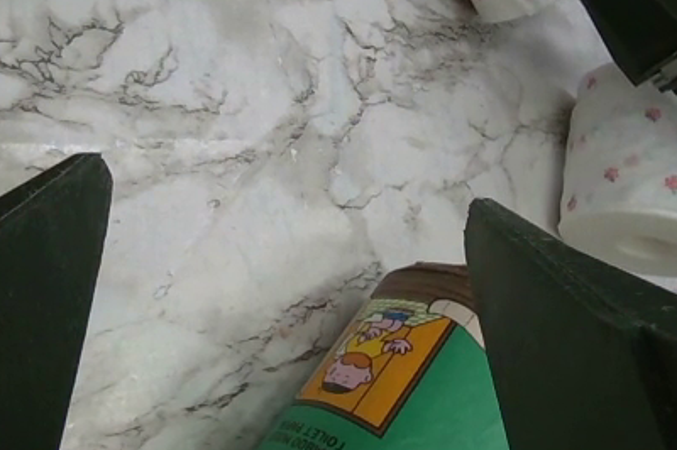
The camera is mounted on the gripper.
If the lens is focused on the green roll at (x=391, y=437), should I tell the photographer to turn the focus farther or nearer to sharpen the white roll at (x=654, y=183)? Farther
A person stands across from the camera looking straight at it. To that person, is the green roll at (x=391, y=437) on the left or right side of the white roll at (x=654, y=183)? Right
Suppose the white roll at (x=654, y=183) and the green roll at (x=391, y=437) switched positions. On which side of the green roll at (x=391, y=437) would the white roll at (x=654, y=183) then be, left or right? Left
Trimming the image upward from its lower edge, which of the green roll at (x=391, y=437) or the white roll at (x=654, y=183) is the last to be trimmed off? The white roll
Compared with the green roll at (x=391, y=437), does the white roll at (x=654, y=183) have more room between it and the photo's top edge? No
